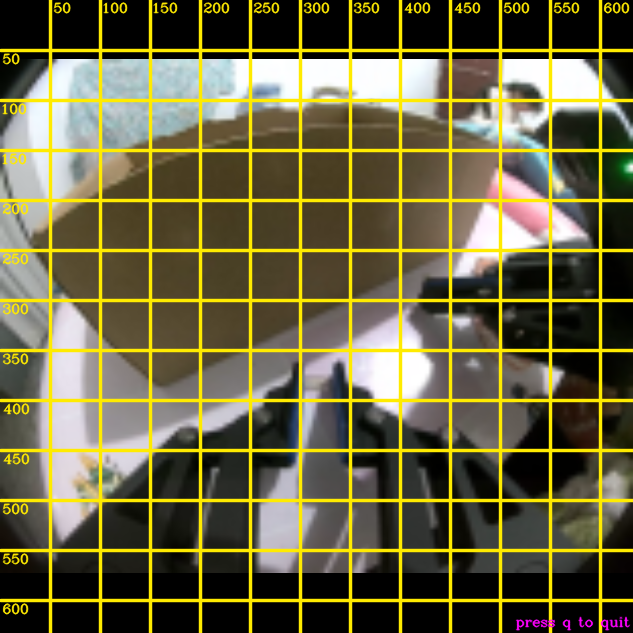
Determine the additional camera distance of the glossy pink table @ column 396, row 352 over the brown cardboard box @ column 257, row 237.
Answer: 5.2 centimeters
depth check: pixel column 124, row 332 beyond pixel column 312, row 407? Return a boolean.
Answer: False
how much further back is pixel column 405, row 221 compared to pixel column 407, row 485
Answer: 8.6 centimeters
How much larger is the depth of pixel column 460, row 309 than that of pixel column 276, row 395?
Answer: 3.0 centimeters
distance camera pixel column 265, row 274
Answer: 10.7 centimeters
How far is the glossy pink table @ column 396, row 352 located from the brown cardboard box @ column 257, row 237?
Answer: 10.3 centimeters
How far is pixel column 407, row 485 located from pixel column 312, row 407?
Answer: 7.9 centimeters
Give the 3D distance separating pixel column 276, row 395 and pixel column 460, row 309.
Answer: 10.8 centimeters
